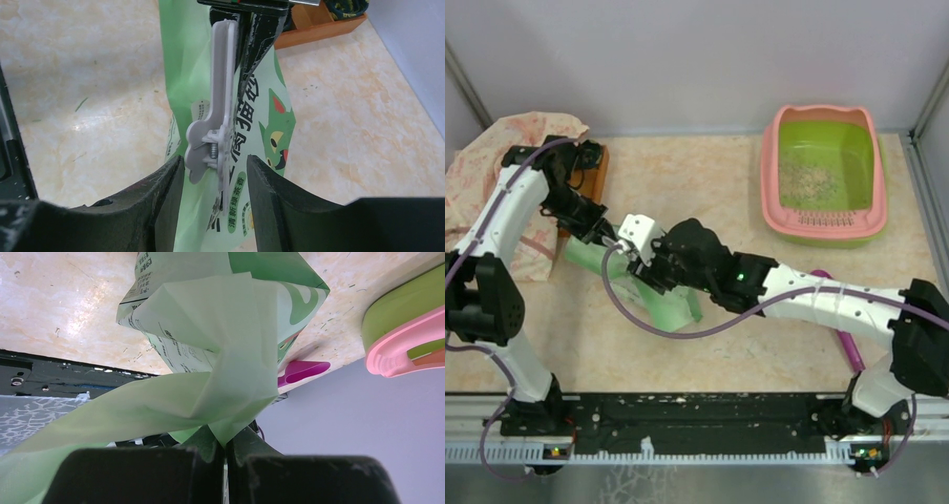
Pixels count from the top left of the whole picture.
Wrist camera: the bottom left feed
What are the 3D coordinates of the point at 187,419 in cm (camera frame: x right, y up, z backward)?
(-1.6, -1.7, -9.2)

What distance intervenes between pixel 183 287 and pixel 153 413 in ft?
0.180

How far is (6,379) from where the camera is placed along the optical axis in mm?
302

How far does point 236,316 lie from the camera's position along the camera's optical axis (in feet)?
0.273

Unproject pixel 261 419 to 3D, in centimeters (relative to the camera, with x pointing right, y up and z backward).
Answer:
(16.0, -18.5, -100.9)

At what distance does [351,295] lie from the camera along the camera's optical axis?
366 mm

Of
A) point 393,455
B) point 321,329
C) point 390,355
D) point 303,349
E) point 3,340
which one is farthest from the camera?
point 393,455

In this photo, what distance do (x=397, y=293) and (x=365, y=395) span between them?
18.81 inches

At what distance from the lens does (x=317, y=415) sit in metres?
0.858

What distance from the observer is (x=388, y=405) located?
720mm

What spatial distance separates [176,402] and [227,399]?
2.3cm

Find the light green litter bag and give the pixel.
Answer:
[220,357]

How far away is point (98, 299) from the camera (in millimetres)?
242

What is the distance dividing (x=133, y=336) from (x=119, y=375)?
11.8 centimetres

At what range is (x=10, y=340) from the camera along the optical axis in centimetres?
26.2

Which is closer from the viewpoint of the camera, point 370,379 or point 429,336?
point 429,336

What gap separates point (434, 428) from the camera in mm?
647

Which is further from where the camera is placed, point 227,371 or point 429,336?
point 429,336
